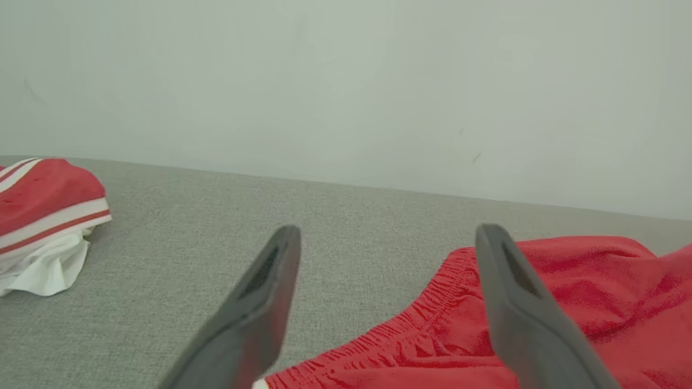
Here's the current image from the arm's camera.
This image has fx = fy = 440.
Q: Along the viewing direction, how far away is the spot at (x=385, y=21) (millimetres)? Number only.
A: 576
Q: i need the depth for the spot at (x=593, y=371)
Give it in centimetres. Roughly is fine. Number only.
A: 6
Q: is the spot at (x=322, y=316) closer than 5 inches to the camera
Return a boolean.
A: False
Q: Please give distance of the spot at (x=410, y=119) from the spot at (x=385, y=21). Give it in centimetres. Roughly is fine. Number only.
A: 13
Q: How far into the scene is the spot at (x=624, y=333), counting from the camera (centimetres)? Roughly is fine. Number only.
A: 24
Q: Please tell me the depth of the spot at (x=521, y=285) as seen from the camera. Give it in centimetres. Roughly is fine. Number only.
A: 9
